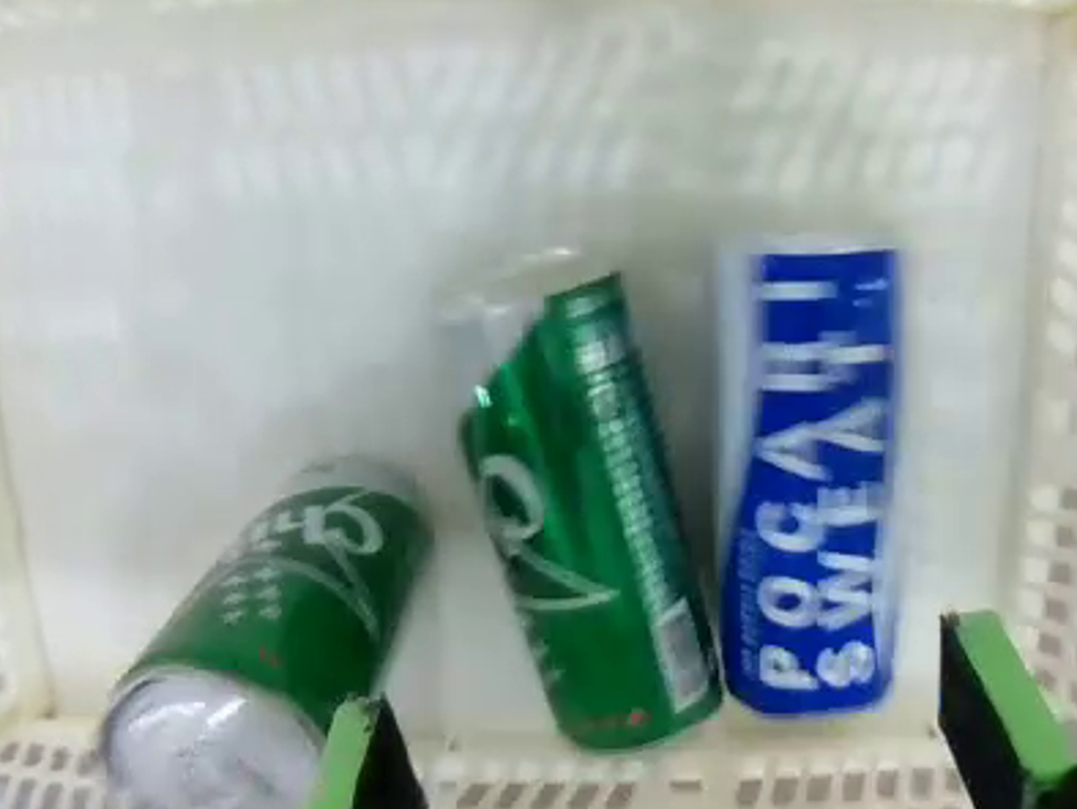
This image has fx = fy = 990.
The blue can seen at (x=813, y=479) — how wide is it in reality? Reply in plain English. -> From the image, the width of the blue can seen at (x=813, y=479) is estimated at 1.6 inches.
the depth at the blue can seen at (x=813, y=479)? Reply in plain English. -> The camera's distance to the blue can seen at (x=813, y=479) comes out to 8.7 inches.
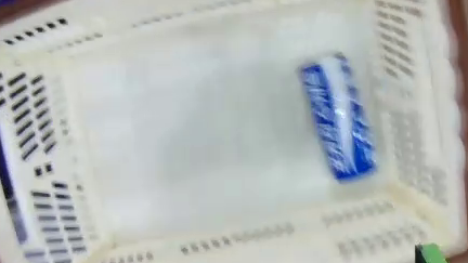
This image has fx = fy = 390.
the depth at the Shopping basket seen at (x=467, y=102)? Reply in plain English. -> The camera's distance to the Shopping basket seen at (x=467, y=102) comes out to 9.5 inches.
